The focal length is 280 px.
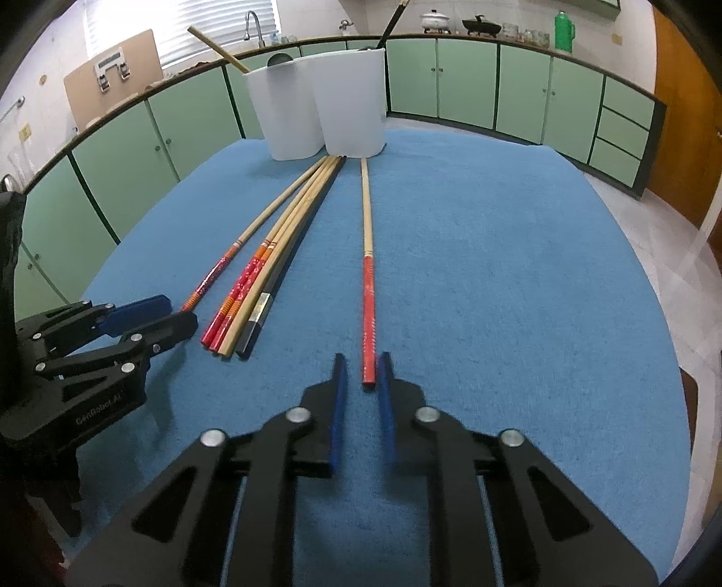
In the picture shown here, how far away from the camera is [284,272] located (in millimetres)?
168

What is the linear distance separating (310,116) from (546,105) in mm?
1858

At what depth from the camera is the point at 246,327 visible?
0.14 metres

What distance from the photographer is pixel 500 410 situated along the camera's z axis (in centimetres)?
10.2

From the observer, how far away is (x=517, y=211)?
7.43 inches

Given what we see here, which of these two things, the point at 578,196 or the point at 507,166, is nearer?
the point at 578,196

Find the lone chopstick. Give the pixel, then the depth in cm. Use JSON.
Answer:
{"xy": [368, 294], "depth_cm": 14.6}

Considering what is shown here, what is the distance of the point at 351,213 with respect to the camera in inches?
8.00

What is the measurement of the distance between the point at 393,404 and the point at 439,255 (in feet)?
0.35

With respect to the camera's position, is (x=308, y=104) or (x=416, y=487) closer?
(x=416, y=487)

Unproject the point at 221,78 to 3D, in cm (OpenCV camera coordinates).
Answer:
(-71.4, -109.9, 93.4)

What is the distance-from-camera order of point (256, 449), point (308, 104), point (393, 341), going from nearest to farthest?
point (256, 449) < point (393, 341) < point (308, 104)

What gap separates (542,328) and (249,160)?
0.38m

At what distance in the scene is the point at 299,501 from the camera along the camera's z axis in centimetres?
8.7

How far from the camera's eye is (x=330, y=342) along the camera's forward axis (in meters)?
0.14

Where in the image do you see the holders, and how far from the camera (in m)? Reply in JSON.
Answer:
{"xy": [289, 113], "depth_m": 0.242}

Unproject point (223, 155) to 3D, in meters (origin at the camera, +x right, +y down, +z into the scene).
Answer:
(-0.229, -0.231, 0.372)

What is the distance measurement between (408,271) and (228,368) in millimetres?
114

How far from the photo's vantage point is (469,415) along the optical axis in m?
0.10
